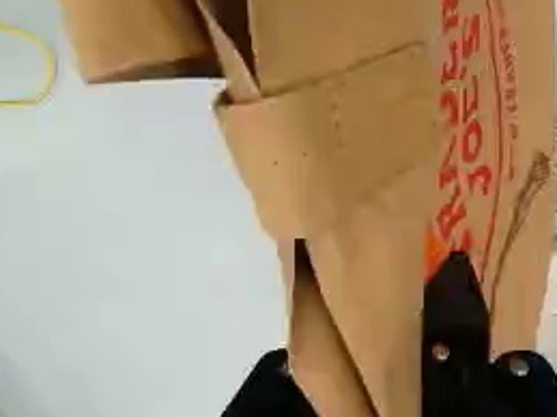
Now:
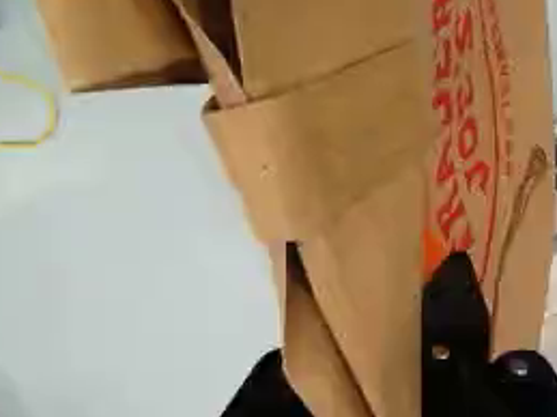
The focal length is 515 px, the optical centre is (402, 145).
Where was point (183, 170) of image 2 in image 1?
[186, 127]
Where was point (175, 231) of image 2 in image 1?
[177, 191]
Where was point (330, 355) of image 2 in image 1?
moved
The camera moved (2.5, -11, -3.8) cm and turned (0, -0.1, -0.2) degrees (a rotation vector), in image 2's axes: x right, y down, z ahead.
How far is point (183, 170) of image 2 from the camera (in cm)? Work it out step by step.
Same point in image 1: (186, 127)
Lens distortion: small
With the camera's turn undone = (186, 127) rotated by (0, 0.1, 0.2) degrees = (187, 126)
Shift in y = 126 - 170 = -44 px
Pixels from centre = 126 - 145 = -19 px
Depth = (focal length * move down - pixels from centre * move ahead) / shift = (515 * (-11) - (-19) * (-3.8)) / (-44) = (-5665 - 72.2) / (-44) = -5737.2 / (-44) = 130.4 cm
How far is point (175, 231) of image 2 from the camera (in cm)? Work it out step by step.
Same point in image 1: (177, 191)
Lens distortion: small
With the camera's turn undone = (177, 191) rotated by (0, 0.1, 0.2) degrees = (178, 190)
Shift in y = 190 - 231 = -41 px
Pixels from centre = 190 - 145 = 45 px
Depth = (focal length * move down - pixels from centre * move ahead) / shift = (515 * (-11) - 45 * (-3.8)) / (-41) = (-5665 - (-171)) / (-41) = -5494 / (-41) = 134.0 cm
